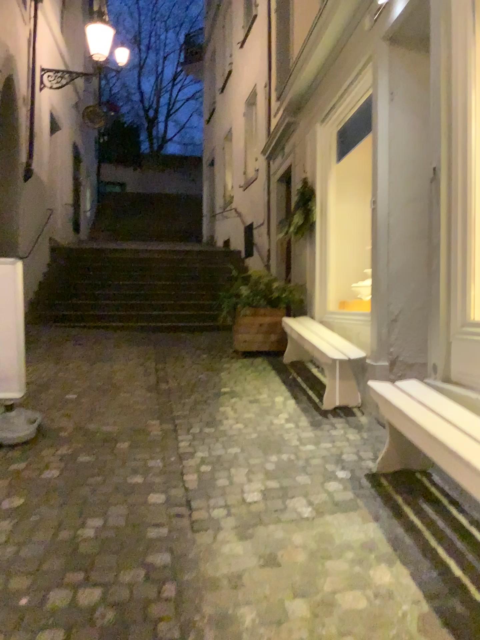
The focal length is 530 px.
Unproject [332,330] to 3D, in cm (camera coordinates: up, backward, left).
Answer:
(-15, -475, -84)

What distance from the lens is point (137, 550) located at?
7.22ft

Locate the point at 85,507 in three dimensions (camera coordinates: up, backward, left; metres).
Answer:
(-0.93, -2.53, 0.73)

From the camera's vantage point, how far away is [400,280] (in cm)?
375

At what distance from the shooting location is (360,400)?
3947 mm

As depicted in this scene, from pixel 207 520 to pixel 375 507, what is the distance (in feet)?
2.57

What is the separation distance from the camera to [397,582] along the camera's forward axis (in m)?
1.93

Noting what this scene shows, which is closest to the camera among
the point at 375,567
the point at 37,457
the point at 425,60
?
the point at 375,567

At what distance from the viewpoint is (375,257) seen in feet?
12.7

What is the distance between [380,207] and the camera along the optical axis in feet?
12.6

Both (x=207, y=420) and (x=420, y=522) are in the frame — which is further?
(x=207, y=420)

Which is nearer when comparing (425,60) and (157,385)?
(425,60)

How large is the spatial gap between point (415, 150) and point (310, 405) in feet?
6.62

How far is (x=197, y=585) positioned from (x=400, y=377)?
7.34ft

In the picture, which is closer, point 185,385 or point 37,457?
point 37,457

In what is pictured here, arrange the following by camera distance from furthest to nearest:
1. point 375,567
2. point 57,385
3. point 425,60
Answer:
point 57,385
point 425,60
point 375,567

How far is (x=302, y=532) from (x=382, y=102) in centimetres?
287

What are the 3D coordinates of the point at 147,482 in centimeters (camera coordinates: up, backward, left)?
(-90, -282, 49)

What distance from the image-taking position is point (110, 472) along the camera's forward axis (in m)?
2.93

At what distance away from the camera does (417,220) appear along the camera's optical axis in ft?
12.1

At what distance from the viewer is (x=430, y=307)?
2.99m

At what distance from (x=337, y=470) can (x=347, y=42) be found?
11.2 feet

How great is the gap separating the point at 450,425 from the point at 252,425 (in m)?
1.75
